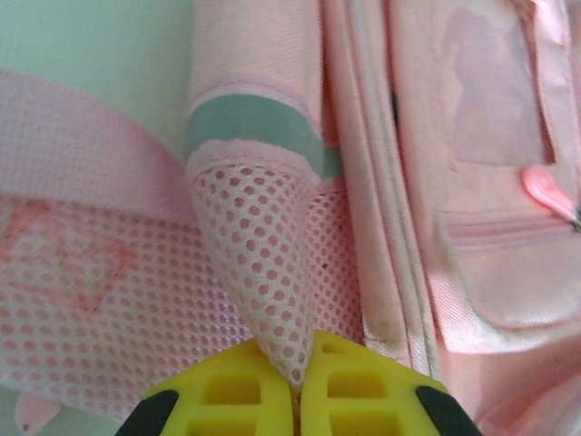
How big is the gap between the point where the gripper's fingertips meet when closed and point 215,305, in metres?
0.027

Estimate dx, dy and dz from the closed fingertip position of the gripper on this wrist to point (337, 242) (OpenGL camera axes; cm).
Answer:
(1.3, 2.7, -1.8)

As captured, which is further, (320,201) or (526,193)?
(526,193)

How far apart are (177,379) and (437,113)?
117 millimetres

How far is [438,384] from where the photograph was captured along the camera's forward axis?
65mm

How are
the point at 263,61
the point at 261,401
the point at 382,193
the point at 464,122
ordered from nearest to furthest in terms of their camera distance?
the point at 261,401, the point at 263,61, the point at 382,193, the point at 464,122

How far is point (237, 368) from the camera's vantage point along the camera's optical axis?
0.072 meters

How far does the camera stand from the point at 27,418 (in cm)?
8.8

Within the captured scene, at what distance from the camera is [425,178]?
117 mm

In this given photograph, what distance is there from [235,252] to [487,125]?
0.122 metres

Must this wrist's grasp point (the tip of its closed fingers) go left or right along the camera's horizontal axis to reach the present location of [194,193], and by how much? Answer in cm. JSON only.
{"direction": "left", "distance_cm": 2.2}

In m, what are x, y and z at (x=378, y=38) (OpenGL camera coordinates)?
(0.027, 0.055, -0.110)

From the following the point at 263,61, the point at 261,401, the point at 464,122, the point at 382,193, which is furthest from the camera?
the point at 464,122

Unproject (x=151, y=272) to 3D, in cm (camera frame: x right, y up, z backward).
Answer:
(-3.8, -1.5, -9.7)

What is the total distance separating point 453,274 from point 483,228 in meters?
0.026

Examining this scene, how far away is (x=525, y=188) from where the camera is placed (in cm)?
14.4

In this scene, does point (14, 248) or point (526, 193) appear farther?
point (526, 193)

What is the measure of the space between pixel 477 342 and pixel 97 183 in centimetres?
12.4

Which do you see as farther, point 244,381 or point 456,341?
point 456,341

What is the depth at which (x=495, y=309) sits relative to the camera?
0.117 m

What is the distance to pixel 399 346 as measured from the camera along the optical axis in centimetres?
10.1

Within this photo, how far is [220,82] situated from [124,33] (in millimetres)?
55

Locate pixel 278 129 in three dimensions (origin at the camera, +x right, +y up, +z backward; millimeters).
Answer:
(-3, 19, -79)

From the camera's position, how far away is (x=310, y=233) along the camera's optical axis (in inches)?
4.27

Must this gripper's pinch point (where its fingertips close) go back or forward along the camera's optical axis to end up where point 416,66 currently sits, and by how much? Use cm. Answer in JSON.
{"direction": "forward", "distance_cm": 2.9}

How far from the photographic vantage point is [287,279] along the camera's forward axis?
0.239 feet

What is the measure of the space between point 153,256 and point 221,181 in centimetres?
3.8
